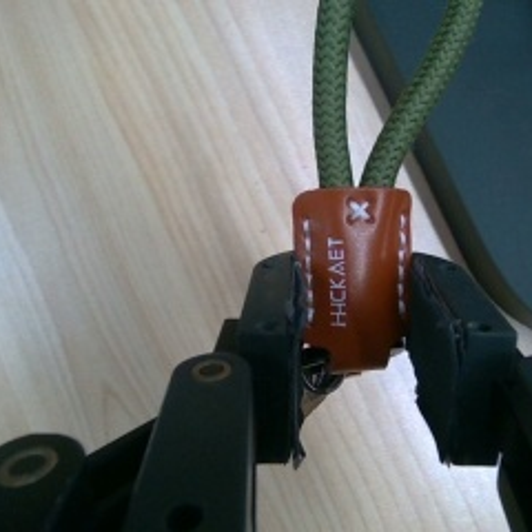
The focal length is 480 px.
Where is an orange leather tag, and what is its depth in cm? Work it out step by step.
Position in the image: (349, 220)
Edges: (351, 189), (351, 371)
Size in the image = 371 - 189 = 182 px
True size ≈ 3.6 cm
Distance = focal length * true size / size in the image = 480 * 3.6 / 182 = 9.5 cm
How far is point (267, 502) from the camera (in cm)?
23.0
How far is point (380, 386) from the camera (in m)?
0.237
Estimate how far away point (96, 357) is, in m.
0.230
